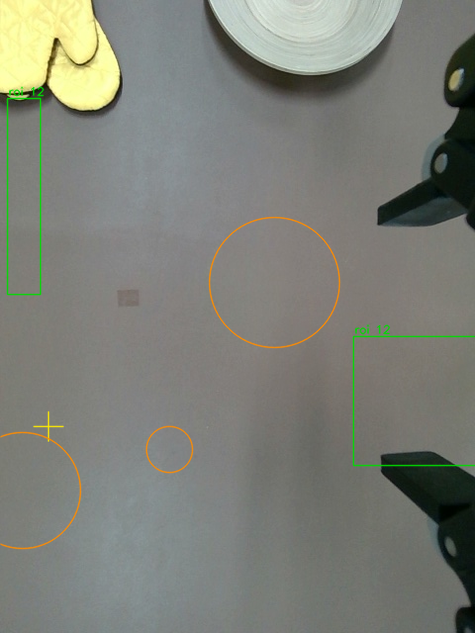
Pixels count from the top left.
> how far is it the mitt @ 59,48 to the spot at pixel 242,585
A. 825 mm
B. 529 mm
A
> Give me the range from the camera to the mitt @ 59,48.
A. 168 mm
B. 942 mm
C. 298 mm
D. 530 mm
D
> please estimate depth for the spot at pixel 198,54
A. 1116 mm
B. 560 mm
B
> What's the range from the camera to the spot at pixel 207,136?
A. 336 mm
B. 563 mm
B
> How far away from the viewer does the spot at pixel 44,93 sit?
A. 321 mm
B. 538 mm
B
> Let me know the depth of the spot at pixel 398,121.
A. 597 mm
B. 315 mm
A
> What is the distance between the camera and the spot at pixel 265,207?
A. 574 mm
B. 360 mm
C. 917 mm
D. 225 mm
A
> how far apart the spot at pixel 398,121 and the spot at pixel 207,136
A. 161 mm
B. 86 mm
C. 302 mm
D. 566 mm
C
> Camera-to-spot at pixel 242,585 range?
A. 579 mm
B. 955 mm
A
